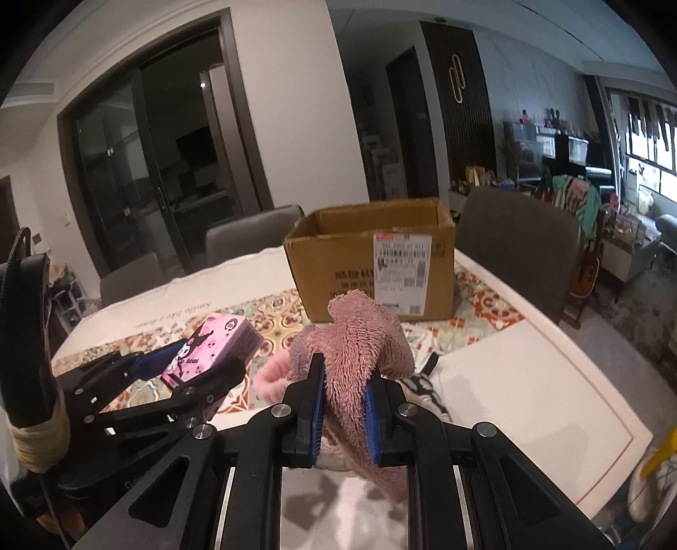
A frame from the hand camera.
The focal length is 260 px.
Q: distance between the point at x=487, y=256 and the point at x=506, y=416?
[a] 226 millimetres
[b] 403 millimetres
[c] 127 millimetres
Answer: [b]
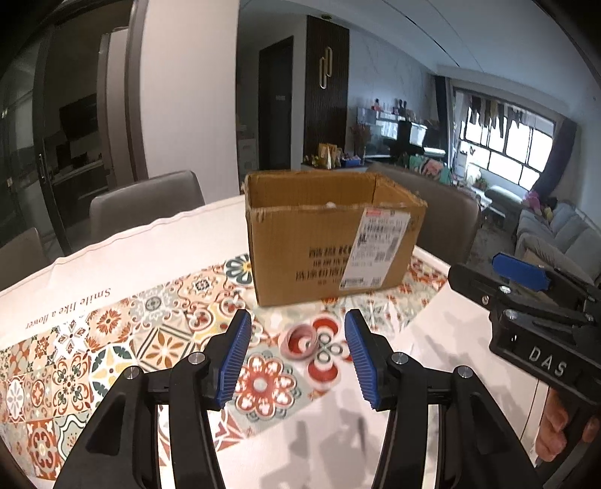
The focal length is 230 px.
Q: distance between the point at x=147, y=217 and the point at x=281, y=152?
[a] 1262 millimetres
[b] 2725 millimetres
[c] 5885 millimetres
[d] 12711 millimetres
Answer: [b]
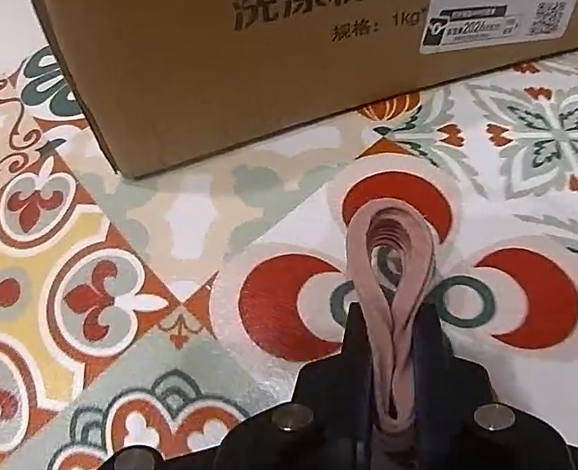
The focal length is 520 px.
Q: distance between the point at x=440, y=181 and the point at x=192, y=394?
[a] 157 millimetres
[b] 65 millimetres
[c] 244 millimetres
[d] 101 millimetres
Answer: [d]
